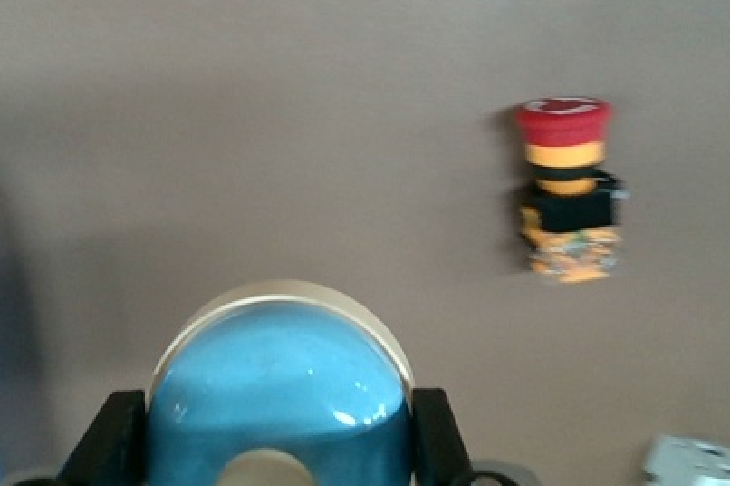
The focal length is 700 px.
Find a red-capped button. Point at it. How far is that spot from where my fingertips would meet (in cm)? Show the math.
Where the fingertips would meet: at (276, 419), depth: about 16.4 cm
Red-capped button: at (569, 120), depth: about 28.8 cm
Ahead = object depth - fingertip depth = 28.8 - 16.4 = 12.4 cm
Right of the fingertips: about 11.3 cm
Down from the fingertips: about -7.8 cm
Total distance = sqrt(ahead^2 + right^2 + down^2) = sqrt(12.4^2 + 11.3^2 + (-7.8)^2) = 18.5 cm
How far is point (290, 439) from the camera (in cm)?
13.1
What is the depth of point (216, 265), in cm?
32.1
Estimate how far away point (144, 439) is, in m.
0.15
